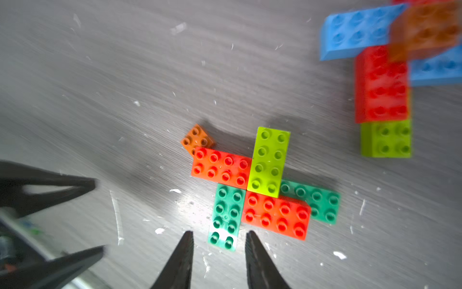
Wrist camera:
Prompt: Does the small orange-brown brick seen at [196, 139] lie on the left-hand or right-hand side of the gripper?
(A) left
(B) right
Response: A

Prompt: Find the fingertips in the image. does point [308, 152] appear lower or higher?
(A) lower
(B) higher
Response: B

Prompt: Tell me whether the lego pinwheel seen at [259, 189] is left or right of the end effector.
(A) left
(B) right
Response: B

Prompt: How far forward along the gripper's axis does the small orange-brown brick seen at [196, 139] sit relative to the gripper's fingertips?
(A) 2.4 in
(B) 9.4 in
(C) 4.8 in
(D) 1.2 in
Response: C

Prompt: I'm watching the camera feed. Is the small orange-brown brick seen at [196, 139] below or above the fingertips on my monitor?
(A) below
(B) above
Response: B

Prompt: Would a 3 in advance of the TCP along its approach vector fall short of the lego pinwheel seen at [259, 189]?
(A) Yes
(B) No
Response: B

